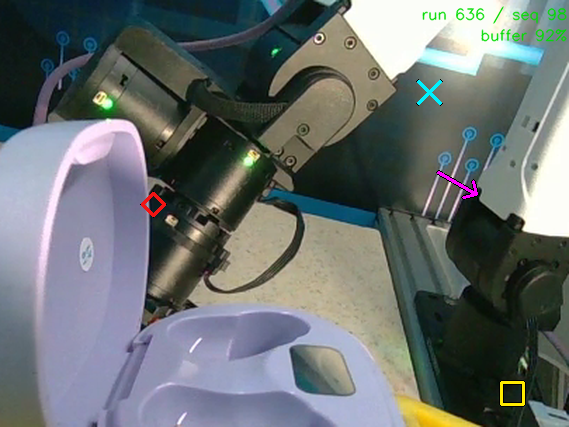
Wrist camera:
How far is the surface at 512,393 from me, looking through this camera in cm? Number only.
44.4
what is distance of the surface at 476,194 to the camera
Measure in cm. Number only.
43.1
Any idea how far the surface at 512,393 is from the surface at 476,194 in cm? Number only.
16.3
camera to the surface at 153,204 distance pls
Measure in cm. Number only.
31.2
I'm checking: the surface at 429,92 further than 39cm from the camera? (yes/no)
Yes.
